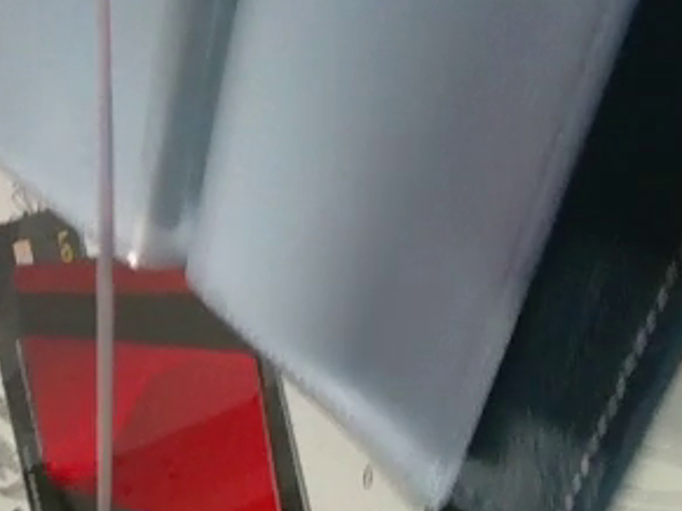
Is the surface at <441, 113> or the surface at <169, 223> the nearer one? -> The surface at <441, 113>.
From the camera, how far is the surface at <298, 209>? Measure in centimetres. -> 14.3 cm.
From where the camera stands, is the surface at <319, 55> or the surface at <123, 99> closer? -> The surface at <319, 55>.
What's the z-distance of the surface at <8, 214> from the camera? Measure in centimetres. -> 23.3 cm.
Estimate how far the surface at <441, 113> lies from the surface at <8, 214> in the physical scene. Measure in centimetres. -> 14.2 cm.
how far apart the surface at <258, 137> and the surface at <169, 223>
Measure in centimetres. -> 2.8 cm.
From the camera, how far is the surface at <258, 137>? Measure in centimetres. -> 14.5 cm.
